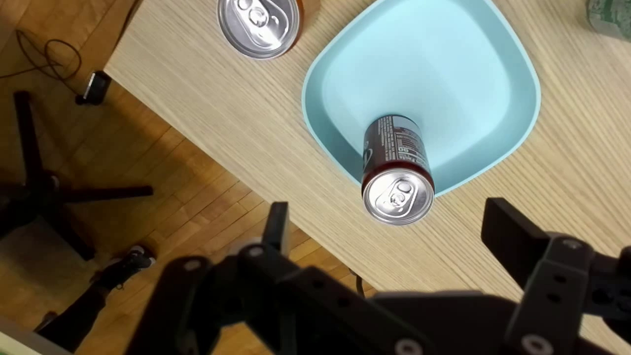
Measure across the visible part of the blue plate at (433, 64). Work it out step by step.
True span ≈ 18.1 cm
Opposite edges: (333, 160), (510, 27)
Span in the image = √((510 − 333)² + (160 − 27)²) = 221 px
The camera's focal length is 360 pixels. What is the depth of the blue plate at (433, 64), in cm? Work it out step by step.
Distance = focal length × true span ÷ span in the image = 360 × 18.1 ÷ 221 = 29.5 cm
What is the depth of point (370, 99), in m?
0.35
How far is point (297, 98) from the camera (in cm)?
35.7
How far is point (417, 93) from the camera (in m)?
0.34
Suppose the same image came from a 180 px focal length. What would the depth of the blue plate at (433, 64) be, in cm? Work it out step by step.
Distance = focal length × true span ÷ span in the image = 180 × 18.1 ÷ 221 = 14.7 cm
